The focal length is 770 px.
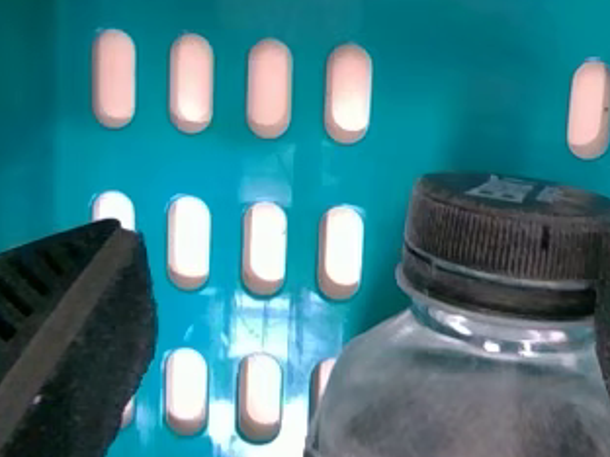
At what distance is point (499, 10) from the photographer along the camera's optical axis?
0.163 m

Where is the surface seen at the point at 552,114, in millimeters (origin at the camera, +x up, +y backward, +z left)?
(26, -167, -56)

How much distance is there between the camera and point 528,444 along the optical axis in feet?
0.395

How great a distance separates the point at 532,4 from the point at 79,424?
0.123m

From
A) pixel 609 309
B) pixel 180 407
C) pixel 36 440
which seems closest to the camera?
pixel 36 440

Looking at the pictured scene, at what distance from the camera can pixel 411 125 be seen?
6.77 inches

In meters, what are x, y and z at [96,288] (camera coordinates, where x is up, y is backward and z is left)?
(-0.008, -0.108, 0.027)

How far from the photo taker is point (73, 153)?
18.3 centimetres

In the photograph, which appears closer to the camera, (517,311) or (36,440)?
(36,440)

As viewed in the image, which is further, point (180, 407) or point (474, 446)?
point (180, 407)

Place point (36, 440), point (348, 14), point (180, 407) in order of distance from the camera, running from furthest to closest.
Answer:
point (180, 407)
point (348, 14)
point (36, 440)

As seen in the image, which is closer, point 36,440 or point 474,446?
point 36,440

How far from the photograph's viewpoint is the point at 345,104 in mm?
173

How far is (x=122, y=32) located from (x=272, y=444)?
10.4 cm

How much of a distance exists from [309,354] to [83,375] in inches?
3.63

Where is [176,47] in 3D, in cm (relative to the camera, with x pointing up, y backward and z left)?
(4.1, -17.5, 2.8)

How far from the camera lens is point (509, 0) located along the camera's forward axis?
0.162 metres

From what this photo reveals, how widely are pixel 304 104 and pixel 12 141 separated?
0.061 m

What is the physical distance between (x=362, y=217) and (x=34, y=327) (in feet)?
0.303

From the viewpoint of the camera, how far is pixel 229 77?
0.574ft

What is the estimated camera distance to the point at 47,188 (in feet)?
0.600

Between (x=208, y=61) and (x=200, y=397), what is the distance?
0.081 meters

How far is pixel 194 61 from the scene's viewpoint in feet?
0.575
